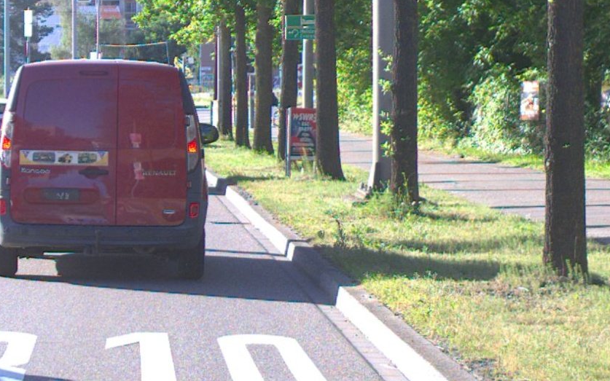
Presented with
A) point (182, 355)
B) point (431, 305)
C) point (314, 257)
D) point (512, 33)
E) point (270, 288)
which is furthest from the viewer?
point (512, 33)

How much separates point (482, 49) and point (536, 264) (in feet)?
135

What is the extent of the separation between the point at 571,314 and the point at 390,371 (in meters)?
2.08

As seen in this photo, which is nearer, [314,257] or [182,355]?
[182,355]

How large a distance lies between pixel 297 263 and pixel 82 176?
2990 millimetres

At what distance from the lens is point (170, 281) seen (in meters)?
19.5

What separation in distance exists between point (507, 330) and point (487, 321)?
2.13 ft

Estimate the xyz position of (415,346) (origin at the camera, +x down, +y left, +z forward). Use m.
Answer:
(0.88, -0.62, 14.23)

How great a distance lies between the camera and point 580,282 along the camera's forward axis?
17203 millimetres

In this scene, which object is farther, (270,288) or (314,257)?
(314,257)

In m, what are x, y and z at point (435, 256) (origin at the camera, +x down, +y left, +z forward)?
(0.52, -1.04, 20.05)

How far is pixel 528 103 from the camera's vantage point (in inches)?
2211

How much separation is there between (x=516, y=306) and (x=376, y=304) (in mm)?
1127

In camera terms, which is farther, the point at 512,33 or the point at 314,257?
the point at 512,33

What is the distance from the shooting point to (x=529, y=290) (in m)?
17.0

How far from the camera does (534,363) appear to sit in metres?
12.4

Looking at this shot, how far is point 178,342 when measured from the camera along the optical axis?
1481 cm

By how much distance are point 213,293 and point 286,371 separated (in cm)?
518

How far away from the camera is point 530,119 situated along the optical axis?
5566cm

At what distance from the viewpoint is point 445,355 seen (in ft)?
42.9

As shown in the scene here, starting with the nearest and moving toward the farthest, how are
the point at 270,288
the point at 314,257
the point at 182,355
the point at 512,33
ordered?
the point at 182,355
the point at 270,288
the point at 314,257
the point at 512,33

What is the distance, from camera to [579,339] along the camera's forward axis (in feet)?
44.5

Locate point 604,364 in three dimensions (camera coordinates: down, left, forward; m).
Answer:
(0.85, -1.47, 12.46)
